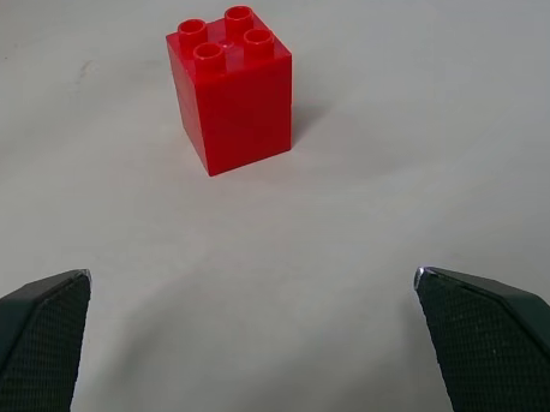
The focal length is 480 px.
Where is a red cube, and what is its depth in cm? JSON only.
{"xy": [229, 84], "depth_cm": 13.7}
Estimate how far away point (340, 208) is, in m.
0.14
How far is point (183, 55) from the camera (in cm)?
14.3
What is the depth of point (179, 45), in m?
0.15
